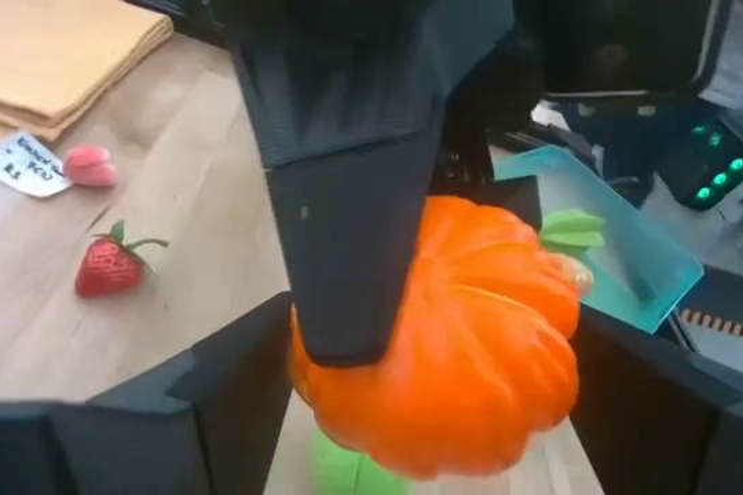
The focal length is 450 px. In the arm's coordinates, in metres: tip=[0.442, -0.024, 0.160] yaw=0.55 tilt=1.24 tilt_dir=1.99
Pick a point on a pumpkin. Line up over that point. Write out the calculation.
Pumpkin: pixel (454, 343)
Spot straight below the gripper: (413, 319)
Gap right in the image: about -0.005 m, after correcting for the viewing angle (in raw pixels, the point is right of the landing spot)
Gap up in the image: about -0.023 m
Image right, in the arm's axes = (cos(yaw), sin(yaw)) = (cos(0.55), sin(0.55)) = (0.853, 0.523)
Image up, in the arm's axes = (-sin(yaw), cos(yaw)) = (-0.523, 0.853)
Move = gap right * image right + gap up * image up = -0.005 * (0.853, 0.523) + (-0.023) * (-0.523, 0.853) = (0.008, -0.022) m
New position = tip + move = (0.442, -0.024) + (0.008, -0.022) = (0.450, -0.046) m
Length of the move = sqrt(0.008^2 + (-0.022)^2) = 0.023 m
Lined up already (within 0.02 m)? 0.023 >= 0.02, so no
